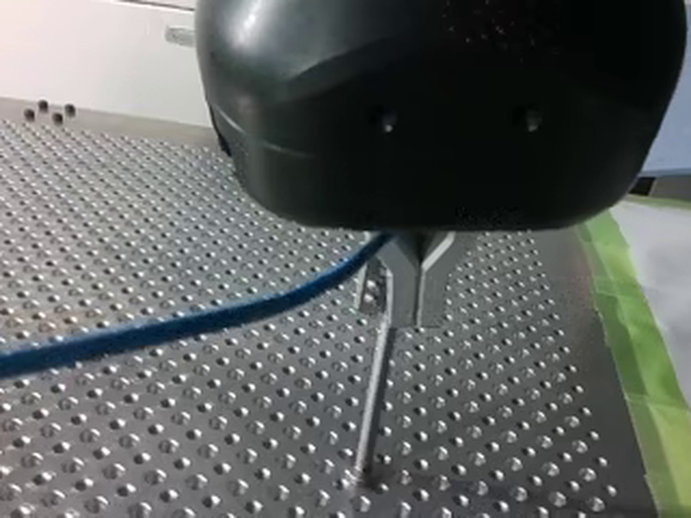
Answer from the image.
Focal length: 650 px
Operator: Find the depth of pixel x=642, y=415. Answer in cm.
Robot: 39.2 centimetres
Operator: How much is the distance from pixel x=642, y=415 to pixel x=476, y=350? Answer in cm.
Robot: 10.7 centimetres
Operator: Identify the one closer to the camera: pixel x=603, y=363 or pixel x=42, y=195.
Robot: pixel x=603, y=363
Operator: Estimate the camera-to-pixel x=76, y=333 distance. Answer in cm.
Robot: 40.5 centimetres
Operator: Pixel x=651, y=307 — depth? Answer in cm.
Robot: 50.6 centimetres
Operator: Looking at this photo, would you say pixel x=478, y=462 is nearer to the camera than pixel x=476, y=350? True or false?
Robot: true
